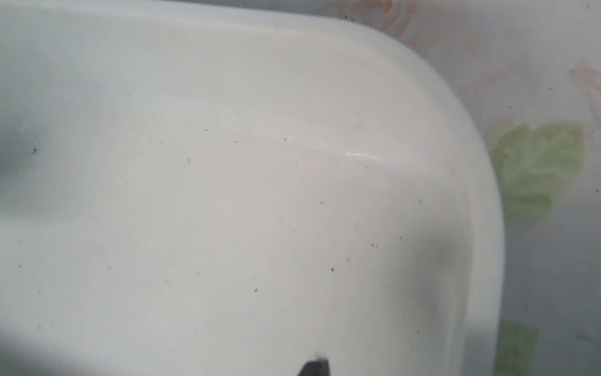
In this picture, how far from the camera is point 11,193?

21.1 cm.

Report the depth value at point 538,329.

12.0 cm.

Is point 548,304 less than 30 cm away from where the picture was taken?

Yes.

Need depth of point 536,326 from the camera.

12.1 cm.

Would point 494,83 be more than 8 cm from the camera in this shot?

Yes.

